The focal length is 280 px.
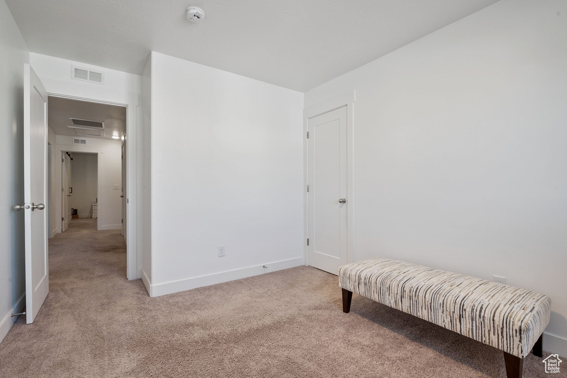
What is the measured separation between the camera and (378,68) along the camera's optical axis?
281 cm

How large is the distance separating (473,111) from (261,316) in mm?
2285

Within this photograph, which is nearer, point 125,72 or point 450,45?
point 450,45

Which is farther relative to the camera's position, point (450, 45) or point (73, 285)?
point (73, 285)

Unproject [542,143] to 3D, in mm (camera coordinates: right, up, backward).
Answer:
(1662, 292, -1786)

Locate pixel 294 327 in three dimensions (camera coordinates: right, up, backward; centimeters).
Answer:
(8, -102, -205)

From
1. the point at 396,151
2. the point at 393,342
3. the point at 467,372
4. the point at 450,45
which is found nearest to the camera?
the point at 467,372

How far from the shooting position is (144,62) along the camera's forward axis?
2898 mm

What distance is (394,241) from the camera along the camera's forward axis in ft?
8.73

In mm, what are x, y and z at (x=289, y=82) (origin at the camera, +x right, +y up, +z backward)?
(79, 1324, -3445)

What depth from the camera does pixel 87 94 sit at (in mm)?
2912

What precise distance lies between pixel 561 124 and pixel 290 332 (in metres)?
2.20

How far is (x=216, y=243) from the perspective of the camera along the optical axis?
3.06 m

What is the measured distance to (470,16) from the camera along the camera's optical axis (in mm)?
2104

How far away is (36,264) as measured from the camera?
2.28m

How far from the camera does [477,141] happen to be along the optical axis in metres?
2.08

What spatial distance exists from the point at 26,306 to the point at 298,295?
2153 mm

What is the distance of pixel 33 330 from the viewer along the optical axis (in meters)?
1.99

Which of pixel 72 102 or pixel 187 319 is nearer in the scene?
pixel 187 319

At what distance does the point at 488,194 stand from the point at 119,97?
3639mm

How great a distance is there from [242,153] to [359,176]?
53.6 inches

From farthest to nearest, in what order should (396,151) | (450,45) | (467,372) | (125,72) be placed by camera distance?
(125,72)
(396,151)
(450,45)
(467,372)

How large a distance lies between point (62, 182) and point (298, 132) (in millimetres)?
6375
